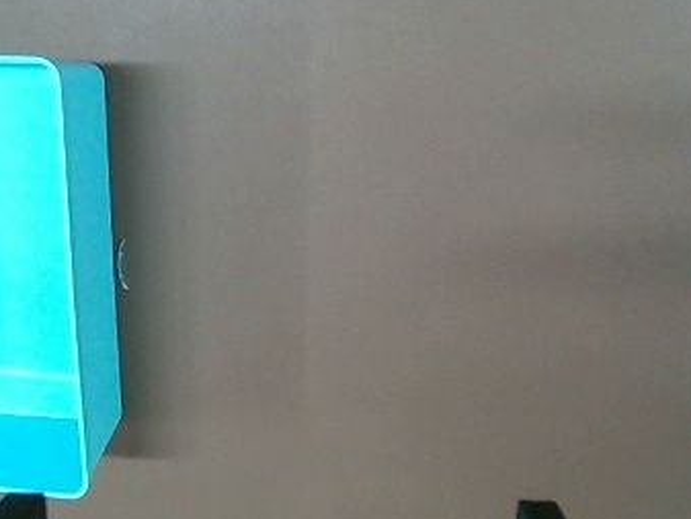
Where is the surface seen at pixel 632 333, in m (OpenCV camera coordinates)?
(0.224, 0.057, 0.623)

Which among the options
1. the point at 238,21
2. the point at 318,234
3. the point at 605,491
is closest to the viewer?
the point at 238,21

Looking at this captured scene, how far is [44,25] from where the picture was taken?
591 mm

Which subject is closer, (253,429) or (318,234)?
(318,234)

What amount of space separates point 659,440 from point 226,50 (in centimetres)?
46.0

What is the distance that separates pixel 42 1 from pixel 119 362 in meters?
0.29

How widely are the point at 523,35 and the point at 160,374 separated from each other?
1.293ft

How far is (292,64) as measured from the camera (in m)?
0.59

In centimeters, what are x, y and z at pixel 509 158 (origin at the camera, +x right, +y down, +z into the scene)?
(12.2, -7.5, 59.3)

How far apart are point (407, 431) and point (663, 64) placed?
0.35m

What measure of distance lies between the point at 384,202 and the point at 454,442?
0.21 metres

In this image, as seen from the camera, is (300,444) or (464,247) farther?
(300,444)

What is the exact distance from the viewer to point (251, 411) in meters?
0.67

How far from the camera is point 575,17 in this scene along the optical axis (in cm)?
56.1

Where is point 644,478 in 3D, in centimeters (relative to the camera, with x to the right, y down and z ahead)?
(24.5, 18.0, 65.7)

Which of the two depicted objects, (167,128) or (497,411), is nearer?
(167,128)

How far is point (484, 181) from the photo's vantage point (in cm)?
59.9

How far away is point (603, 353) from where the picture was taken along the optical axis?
24.79 inches

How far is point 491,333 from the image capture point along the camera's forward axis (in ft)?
2.08

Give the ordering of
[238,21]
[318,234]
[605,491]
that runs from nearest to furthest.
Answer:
[238,21] → [318,234] → [605,491]

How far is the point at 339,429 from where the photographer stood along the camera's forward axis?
0.67 metres

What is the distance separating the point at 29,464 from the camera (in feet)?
2.02

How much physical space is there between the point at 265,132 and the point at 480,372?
0.838 ft
